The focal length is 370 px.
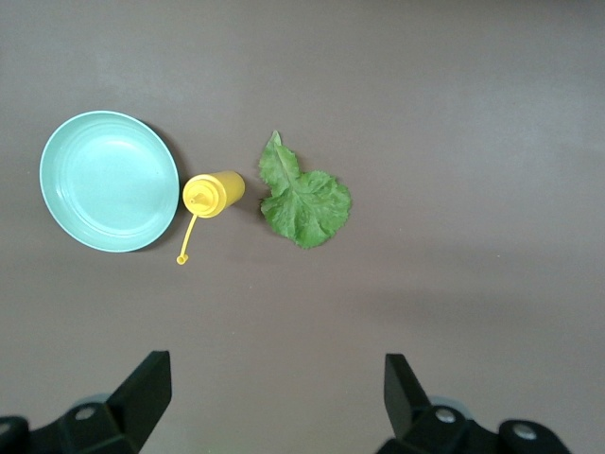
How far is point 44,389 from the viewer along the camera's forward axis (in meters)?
0.612

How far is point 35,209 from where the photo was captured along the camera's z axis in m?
0.549

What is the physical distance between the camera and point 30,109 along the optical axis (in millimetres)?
519

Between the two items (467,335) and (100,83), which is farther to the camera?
(467,335)

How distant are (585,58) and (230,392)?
0.720 m

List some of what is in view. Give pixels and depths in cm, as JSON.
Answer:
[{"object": "ruffled green lettuce leaf", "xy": [304, 200], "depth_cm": 52.8}, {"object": "yellow squeeze bottle", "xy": [216, 193], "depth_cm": 39.0}, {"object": "mint green plate", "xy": [110, 181], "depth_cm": 53.1}]

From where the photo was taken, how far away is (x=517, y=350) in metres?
0.578

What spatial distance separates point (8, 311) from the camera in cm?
58.5

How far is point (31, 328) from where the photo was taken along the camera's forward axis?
0.590 meters

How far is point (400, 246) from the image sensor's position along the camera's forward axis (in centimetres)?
54.7

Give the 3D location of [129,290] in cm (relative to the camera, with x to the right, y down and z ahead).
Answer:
(-27.7, 9.8, 57.3)

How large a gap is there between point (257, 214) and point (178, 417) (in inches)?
14.99

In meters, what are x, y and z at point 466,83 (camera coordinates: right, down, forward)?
(0.222, -0.199, 0.499)

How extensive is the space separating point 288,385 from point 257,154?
37.4 centimetres

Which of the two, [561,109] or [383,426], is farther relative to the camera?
[383,426]

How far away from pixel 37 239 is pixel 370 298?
1.711 feet

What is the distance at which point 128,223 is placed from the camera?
21.32 inches
